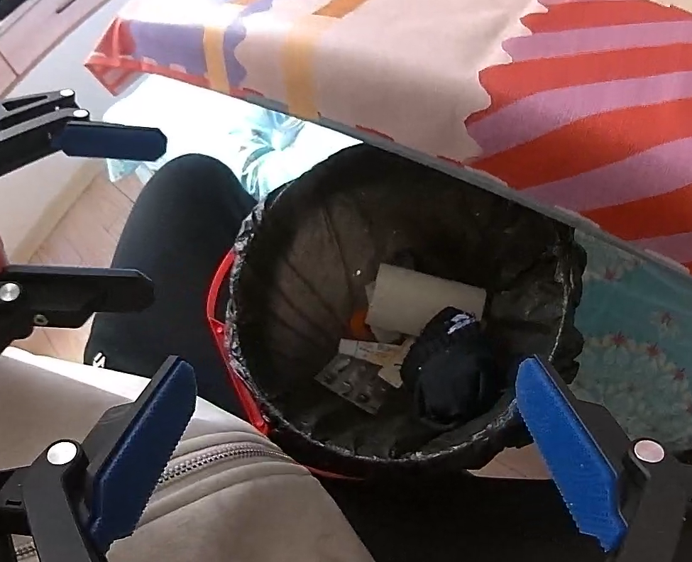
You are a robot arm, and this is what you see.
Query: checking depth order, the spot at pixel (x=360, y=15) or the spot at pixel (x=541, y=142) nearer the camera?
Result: the spot at pixel (x=541, y=142)
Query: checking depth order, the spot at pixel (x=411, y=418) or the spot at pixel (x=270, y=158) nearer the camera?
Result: the spot at pixel (x=411, y=418)
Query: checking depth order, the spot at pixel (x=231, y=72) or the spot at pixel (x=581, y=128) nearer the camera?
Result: the spot at pixel (x=581, y=128)
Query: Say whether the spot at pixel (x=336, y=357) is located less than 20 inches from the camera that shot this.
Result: yes
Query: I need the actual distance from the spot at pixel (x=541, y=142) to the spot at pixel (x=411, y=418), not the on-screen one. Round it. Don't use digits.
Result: nine inches
